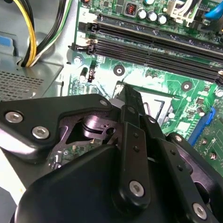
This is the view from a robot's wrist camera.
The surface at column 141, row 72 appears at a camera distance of 19.3cm.
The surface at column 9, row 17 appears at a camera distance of 17.9cm.
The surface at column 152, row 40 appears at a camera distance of 16.8cm.
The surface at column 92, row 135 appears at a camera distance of 11.5cm.
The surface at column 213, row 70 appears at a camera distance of 18.4cm.
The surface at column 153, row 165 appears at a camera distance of 9.3cm.
